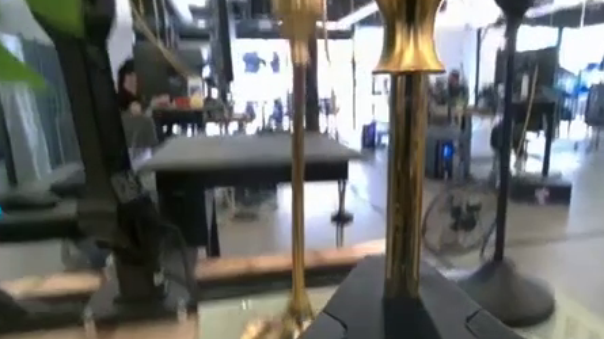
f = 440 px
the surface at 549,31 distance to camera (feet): 15
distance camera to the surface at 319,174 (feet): 3
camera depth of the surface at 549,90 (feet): 14
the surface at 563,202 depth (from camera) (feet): 12
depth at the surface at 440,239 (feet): 9
